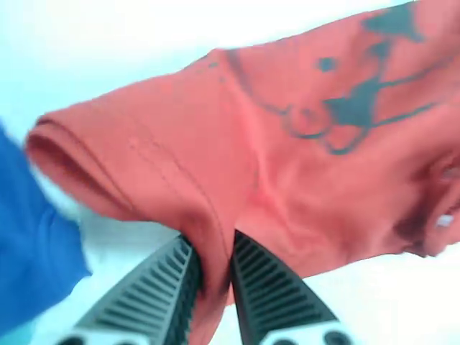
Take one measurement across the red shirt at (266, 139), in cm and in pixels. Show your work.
Real size ~ 13.2 cm
Edge pixels: (232, 49), (318, 273)
Size in the image = sqrt((318 - 232)**2 + (273 - 49)**2) = 240 px
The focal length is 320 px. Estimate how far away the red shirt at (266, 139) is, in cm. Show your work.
Distance = focal length * real size / size in the image = 320 * 13.2 / 240 = 17.6 cm
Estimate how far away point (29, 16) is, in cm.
18.9
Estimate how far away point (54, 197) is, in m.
0.21
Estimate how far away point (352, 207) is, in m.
0.17
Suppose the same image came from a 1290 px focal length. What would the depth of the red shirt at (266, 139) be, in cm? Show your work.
Distance = focal length * real size / size in the image = 1290 * 13.2 / 240 = 71.0 cm
